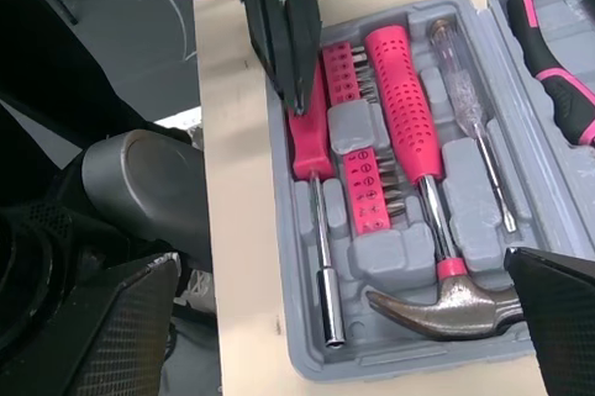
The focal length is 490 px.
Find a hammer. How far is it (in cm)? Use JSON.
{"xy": [468, 311], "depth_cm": 19.6}
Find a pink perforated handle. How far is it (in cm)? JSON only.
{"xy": [407, 112], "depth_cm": 24.0}
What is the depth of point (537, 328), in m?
0.09
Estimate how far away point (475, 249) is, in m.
0.21
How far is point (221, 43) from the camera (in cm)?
32.3
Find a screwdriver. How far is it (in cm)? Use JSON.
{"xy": [314, 168], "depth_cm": 24.2}
